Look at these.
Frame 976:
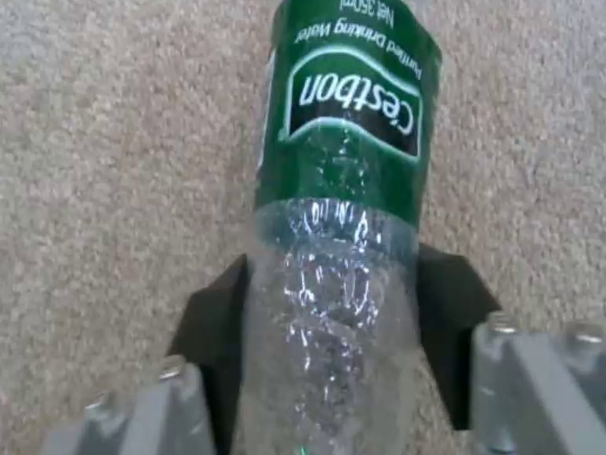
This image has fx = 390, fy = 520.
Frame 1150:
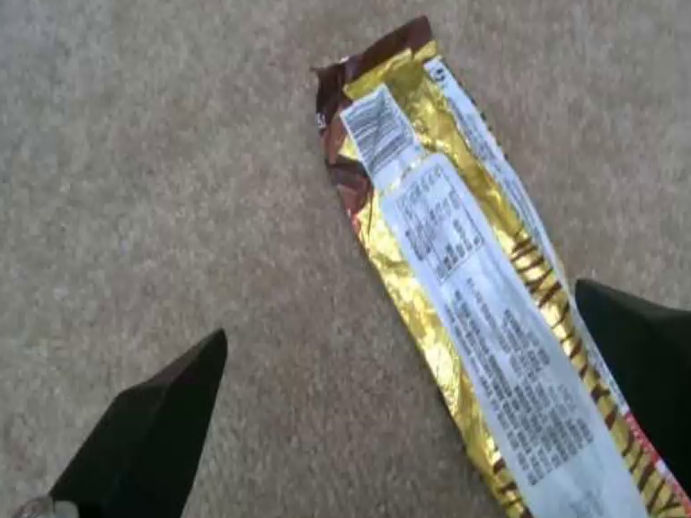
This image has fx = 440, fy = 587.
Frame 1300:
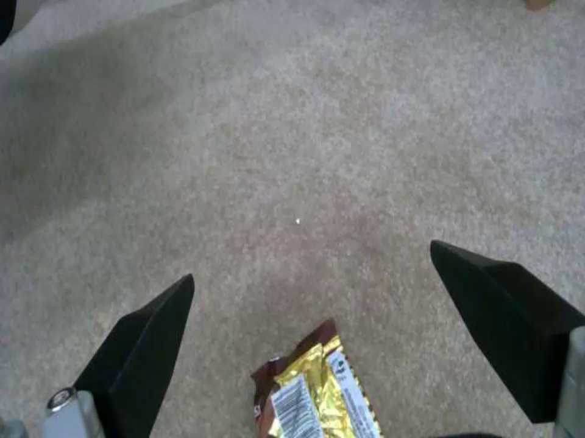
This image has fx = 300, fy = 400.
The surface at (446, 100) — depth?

Approx. 35.1 cm

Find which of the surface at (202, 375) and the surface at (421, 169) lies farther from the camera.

The surface at (421, 169)

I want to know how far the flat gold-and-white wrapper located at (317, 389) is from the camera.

Approx. 19.7 cm

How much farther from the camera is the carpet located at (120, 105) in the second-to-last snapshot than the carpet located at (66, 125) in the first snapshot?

4.5 cm

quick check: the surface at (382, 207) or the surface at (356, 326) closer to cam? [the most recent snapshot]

The surface at (356, 326)

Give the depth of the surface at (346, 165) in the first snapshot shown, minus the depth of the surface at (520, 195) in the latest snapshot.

-18.6 cm

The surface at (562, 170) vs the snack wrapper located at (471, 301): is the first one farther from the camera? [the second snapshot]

Yes

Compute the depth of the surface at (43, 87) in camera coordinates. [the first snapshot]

Approx. 16.6 cm

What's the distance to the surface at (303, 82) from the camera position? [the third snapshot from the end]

Approx. 10.0 cm

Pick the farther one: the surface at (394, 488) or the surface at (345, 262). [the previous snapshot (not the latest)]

The surface at (345, 262)

